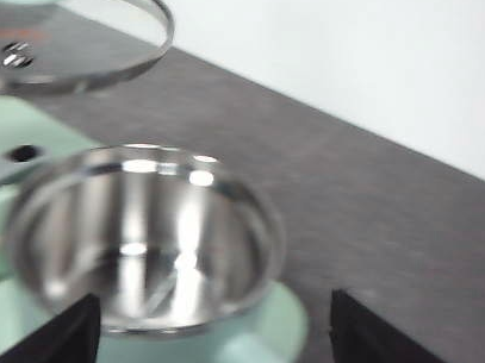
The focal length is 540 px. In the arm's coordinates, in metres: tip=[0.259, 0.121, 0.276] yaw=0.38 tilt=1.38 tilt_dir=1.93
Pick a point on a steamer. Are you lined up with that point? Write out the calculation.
Steamer: pixel (143, 268)
Where the gripper would land if lowered vertically: below the image
Error right in the image ≈ -0.032 m
Error up in the image ≈ 0.194 m
Image right, in the arm's axes = (cos(yaw), sin(yaw)) = (cos(0.38), sin(0.38)) = (0.929, 0.371)
Image up, in the arm's axes = (-sin(yaw), cos(yaw)) = (-0.371, 0.929)
Move = error right * image right + error up * image up = -0.032 * (0.929, 0.371) + 0.194 * (-0.371, 0.929) = (-0.102, 0.168) m
Goal = tip + move = (0.259, 0.121) + (-0.102, 0.168) = (0.157, 0.289) m
Distance to move = sqrt((-0.102)^2 + 0.168^2) = 0.197 m
Lined up (within 0.02 m)? 0.197 >= 0.02, so no
